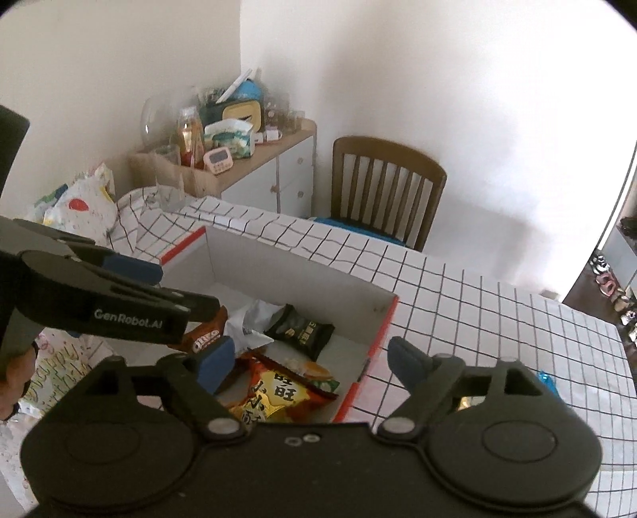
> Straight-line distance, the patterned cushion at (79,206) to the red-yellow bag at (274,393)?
527 mm.
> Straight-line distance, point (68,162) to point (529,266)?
1596 mm.
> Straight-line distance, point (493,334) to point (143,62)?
1040 mm.
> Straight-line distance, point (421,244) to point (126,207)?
922 mm.
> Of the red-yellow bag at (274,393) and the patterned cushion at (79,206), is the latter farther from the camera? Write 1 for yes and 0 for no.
1
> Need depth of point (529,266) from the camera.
989 mm.
